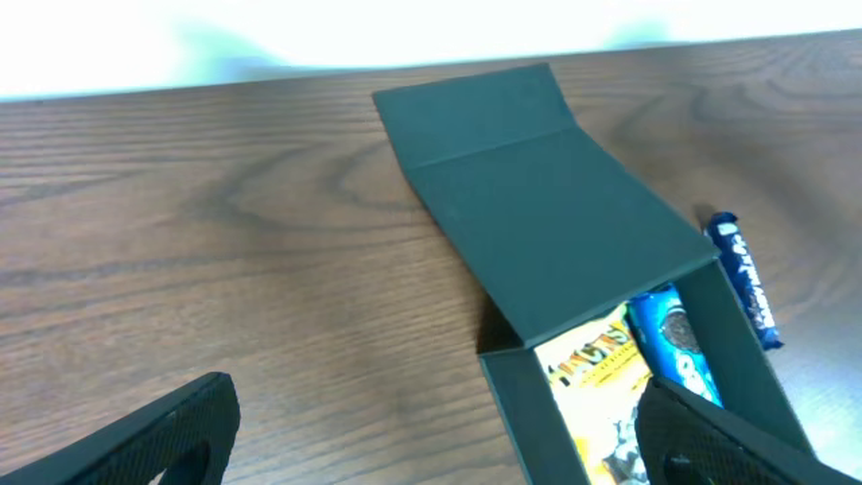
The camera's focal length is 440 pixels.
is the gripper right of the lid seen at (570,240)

nope

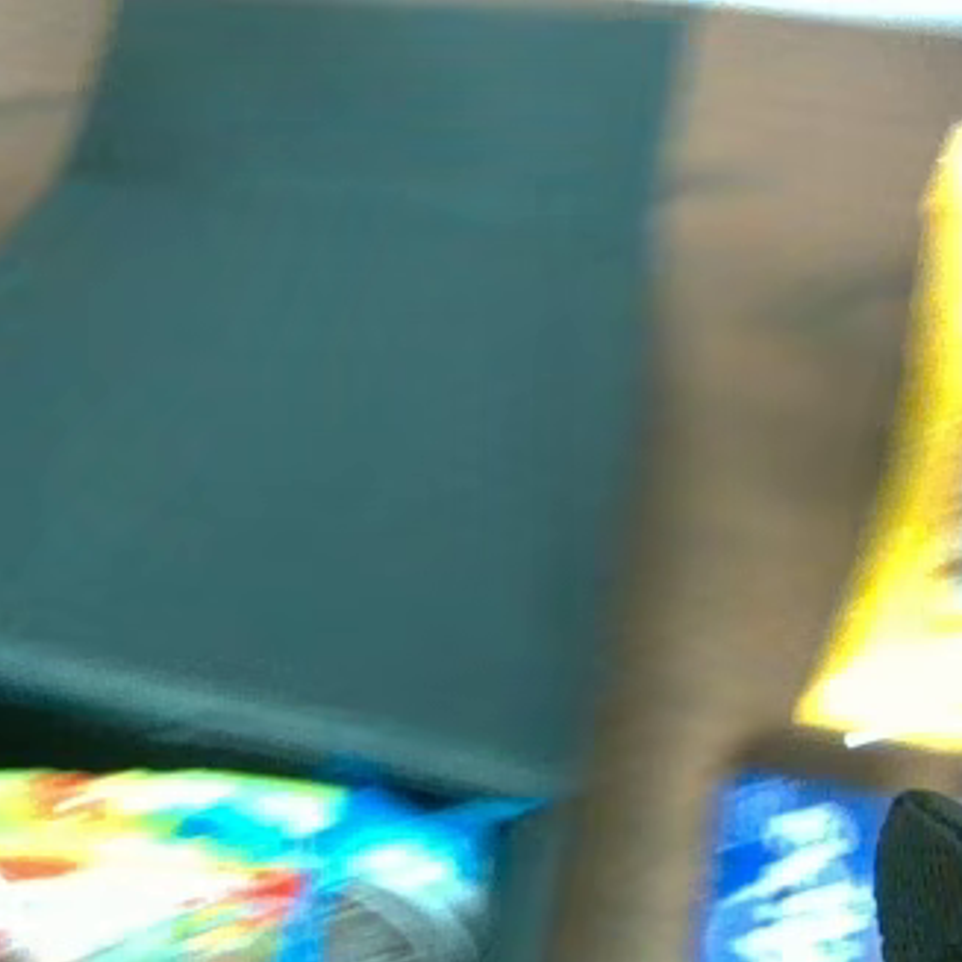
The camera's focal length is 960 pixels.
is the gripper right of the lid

yep

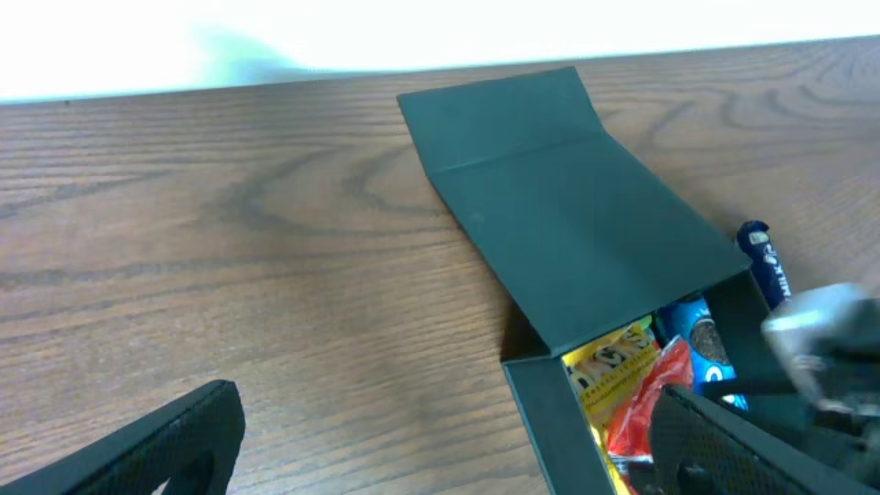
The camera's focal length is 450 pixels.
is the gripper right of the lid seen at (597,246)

nope

